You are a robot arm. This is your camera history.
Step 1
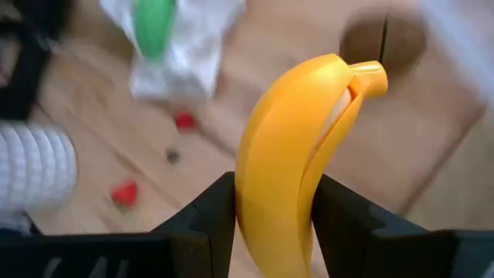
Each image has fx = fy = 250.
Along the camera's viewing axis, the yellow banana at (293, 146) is 8.1 centimetres out.
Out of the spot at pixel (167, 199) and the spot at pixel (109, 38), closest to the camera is the spot at pixel (167, 199).
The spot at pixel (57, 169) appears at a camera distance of 38.6 centimetres.
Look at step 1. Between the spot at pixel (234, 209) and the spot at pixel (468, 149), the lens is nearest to the spot at pixel (234, 209).
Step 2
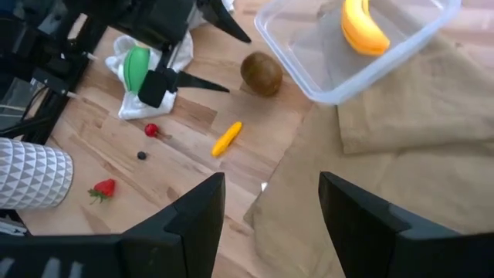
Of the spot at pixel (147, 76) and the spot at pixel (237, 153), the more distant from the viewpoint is the spot at pixel (237, 153).
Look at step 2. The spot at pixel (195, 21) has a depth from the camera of 47.0 centimetres.
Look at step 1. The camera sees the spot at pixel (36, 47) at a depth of 44.5 centimetres.
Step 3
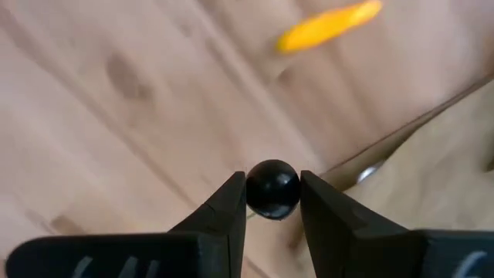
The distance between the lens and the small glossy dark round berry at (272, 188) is 9.6 centimetres.
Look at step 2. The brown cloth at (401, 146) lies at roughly 28.3 centimetres from the camera.
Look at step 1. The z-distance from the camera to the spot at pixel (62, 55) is 44.3 centimetres.
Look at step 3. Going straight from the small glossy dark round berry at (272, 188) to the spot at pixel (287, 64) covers 9.8 centimetres.
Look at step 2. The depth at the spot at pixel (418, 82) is 29.7 centimetres.
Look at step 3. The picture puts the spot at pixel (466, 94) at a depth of 17.8 centimetres.
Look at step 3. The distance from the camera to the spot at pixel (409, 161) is 17.8 centimetres.
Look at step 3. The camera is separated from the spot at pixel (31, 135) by 15.9 centimetres.
